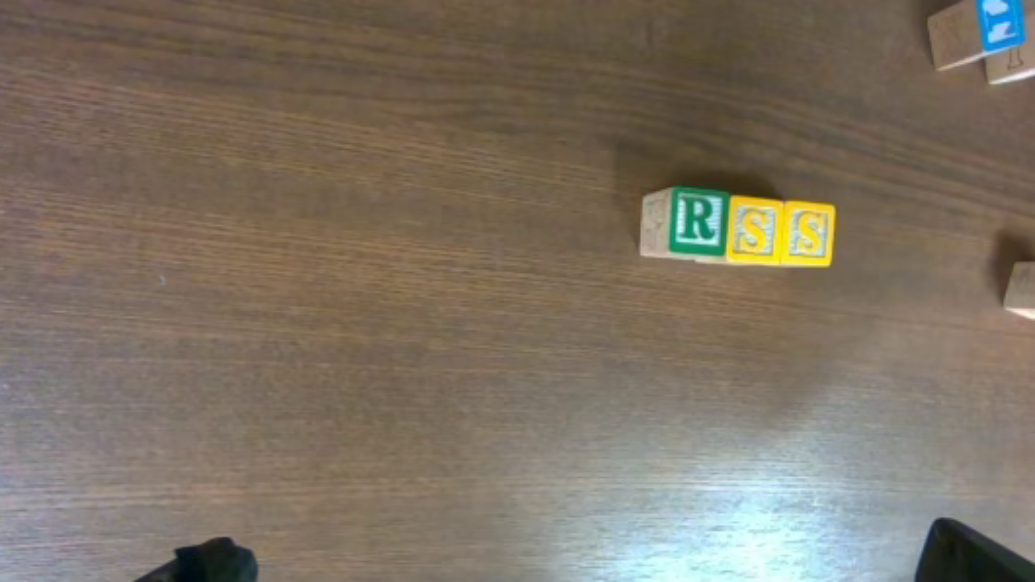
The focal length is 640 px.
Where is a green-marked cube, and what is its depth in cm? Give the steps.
Location: (698, 206)
Opposite edges: (699, 190), (699, 254)
Size in pixels = 254 - 190 = 64 px
Physical size ≈ 2.9 cm
Depth = focal length × physical size / size in pixels = 640 × 2.9 / 64 = 29.0 cm
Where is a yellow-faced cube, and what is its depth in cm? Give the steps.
Location: (807, 247)
Opposite edges: (806, 265), (810, 203)
Size in pixels = √((810 - 806)² + (265 - 203)²) = 62 px
Physical size ≈ 3.0 cm
Depth = focal length × physical size / size in pixels = 640 × 3.0 / 62 = 31.0 cm
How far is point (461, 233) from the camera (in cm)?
28.6
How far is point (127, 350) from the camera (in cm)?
25.0
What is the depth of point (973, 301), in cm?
38.8
